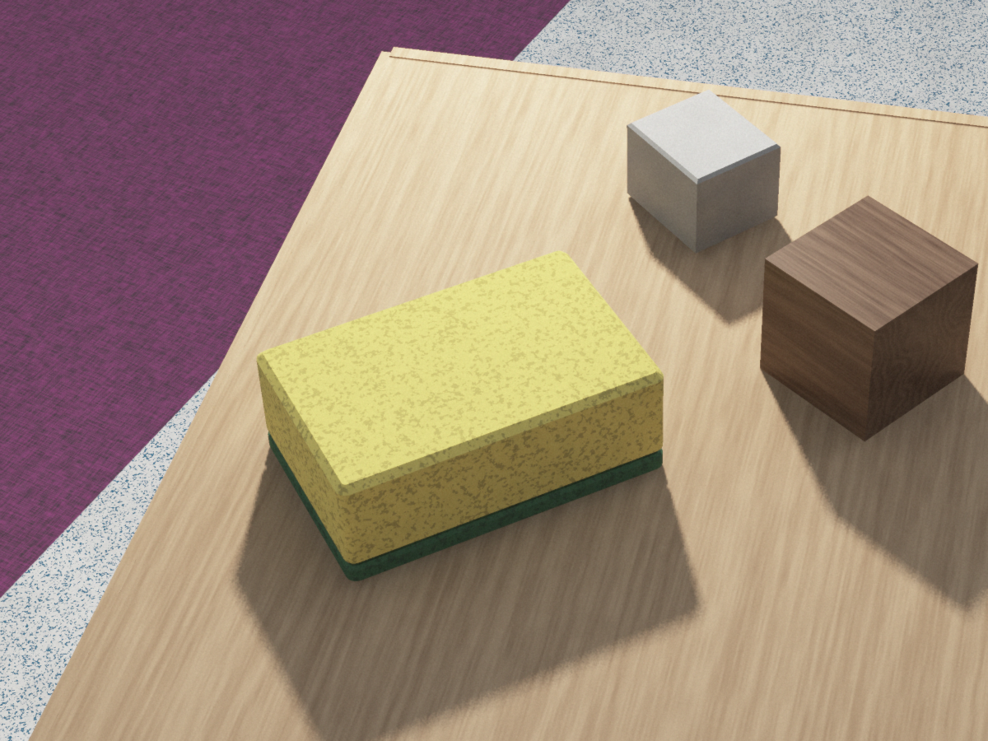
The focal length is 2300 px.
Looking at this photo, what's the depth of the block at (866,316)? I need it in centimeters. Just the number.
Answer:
62.1
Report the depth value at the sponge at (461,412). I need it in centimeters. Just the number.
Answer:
60.9
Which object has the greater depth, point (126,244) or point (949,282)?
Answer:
point (126,244)
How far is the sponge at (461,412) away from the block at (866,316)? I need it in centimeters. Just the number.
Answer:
11.3
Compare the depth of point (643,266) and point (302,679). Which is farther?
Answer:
point (643,266)
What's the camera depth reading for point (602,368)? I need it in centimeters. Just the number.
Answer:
61.9
